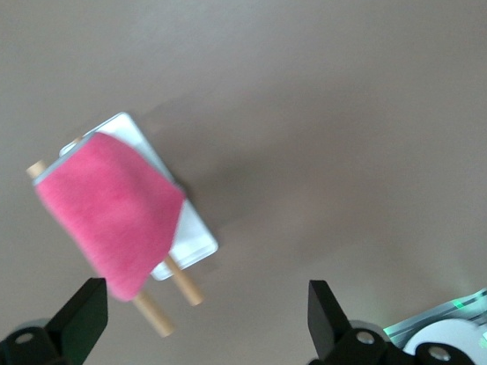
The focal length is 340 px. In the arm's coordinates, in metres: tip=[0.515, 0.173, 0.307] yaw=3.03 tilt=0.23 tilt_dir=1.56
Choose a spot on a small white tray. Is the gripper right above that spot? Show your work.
Small white tray: at (195, 244)
Where the gripper would land: (216, 132)
Offset right in the image ≈ -0.037 m
Offset up in the image ≈ -0.166 m
Image right, in the arm's axes = (cos(yaw), sin(yaw)) = (cos(3.03), sin(3.03)) = (-0.994, 0.111)
Image up, in the arm's axes = (-sin(yaw), cos(yaw)) = (-0.111, -0.994)
Move = offset right * image right + offset up * image up = -0.037 * (-0.994, 0.111) + (-0.166) * (-0.111, -0.994) = (0.055, 0.161) m
Target = tip + move = (0.515, 0.173) + (0.055, 0.161) = (0.570, 0.334) m
Length of the move = sqrt(0.055^2 + 0.161^2) = 0.170 m
Lined up (within 0.02 m)? 0.170 >= 0.02, so no
